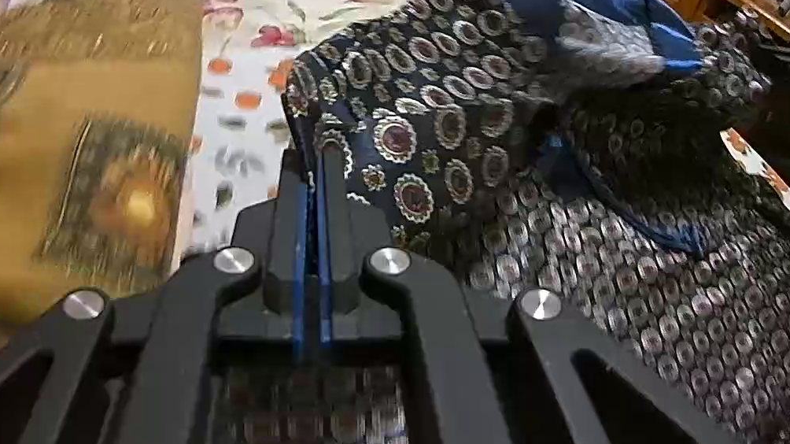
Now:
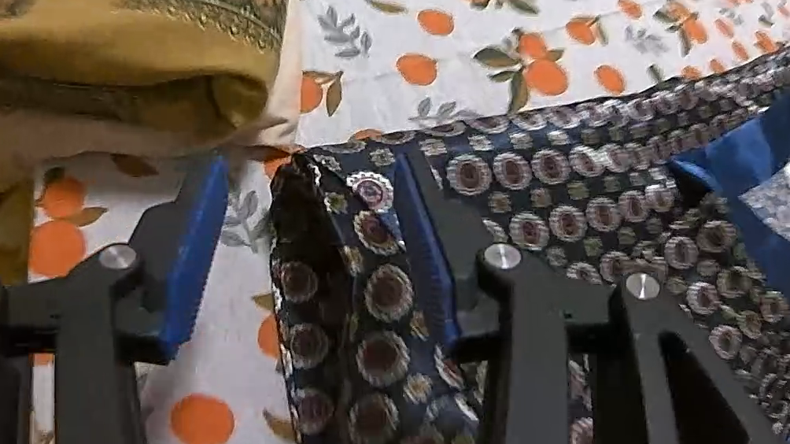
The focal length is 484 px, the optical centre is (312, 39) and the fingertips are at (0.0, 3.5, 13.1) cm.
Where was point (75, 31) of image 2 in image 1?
out of view
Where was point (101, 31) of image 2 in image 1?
[10, 288]
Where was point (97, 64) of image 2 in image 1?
[12, 310]
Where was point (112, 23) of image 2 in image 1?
[19, 279]
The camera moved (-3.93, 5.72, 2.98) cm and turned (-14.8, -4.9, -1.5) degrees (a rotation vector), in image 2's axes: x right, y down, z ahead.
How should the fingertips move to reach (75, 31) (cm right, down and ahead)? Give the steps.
Same point in image 1: out of view, so can't triangulate
Estimated depth ≈ 15.0 cm
Right of the camera ≈ -8.1 cm
Down from the camera ≈ -0.3 cm
From the fingertips = (right, down, depth) - fingertips = (-8.1, -0.3, 15.0) - (0.0, 3.5, 13.1) = (-8.1, -3.8, 1.9) cm
Between the fingers? no
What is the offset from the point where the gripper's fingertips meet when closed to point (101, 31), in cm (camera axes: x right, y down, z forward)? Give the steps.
Same point in image 1: (10, 288)
Lens distortion: too large to triangulate
Estimated depth ≈ 15.1 cm
Right of the camera ≈ -7.1 cm
Down from the camera ≈ -0.3 cm
From the fingertips = (right, down, depth) - fingertips = (-7.1, -0.3, 15.1) - (0.0, 3.5, 13.1) = (-7.1, -3.8, 2.0) cm
Between the fingers? no
